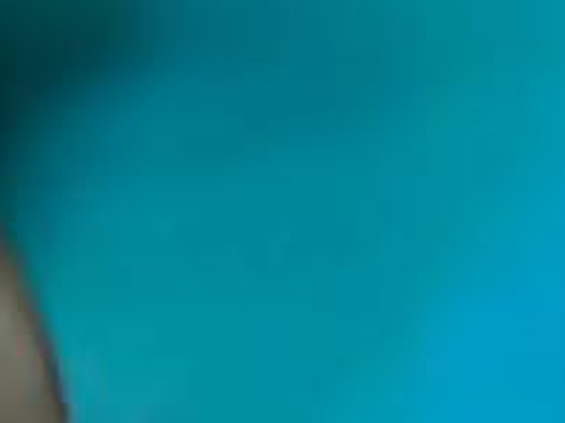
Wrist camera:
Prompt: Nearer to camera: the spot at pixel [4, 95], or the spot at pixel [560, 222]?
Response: The spot at pixel [4, 95].

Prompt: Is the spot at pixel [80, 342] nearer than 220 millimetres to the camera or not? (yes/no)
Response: Yes.

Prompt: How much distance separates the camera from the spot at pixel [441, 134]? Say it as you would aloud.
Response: One hundred fifty-four millimetres.

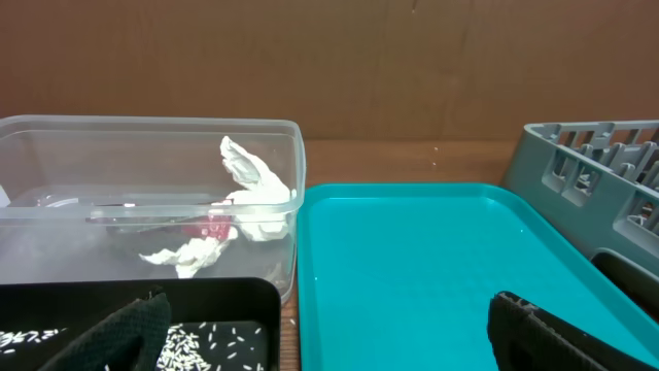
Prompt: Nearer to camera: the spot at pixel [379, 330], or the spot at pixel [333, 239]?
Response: The spot at pixel [379, 330].

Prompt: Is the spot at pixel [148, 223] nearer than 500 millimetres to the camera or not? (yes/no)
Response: Yes.

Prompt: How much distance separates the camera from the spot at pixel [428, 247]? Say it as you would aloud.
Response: Three hundred seventy-two millimetres.

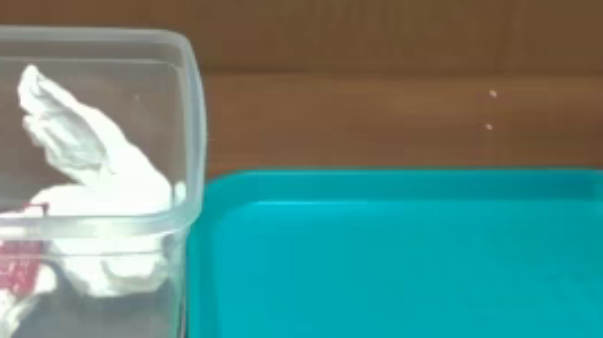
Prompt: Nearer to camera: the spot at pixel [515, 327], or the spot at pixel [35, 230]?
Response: The spot at pixel [35, 230].

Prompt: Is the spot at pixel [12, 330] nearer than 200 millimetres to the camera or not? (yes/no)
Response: No.

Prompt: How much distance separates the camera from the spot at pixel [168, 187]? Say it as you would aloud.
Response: Three hundred ninety-four millimetres.

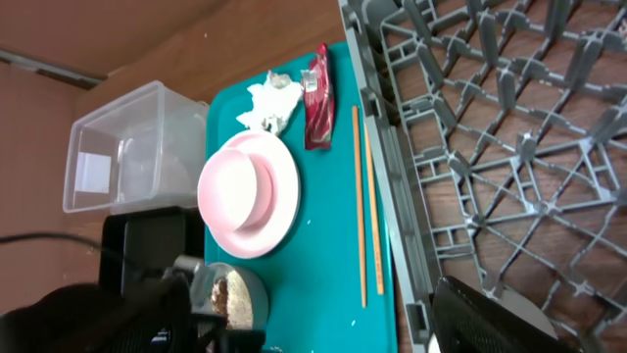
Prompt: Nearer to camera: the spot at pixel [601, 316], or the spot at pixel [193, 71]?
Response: The spot at pixel [601, 316].

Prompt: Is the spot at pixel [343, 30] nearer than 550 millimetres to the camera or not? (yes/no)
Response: Yes.

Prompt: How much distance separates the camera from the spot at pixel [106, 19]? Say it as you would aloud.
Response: Six hundred forty-five millimetres.

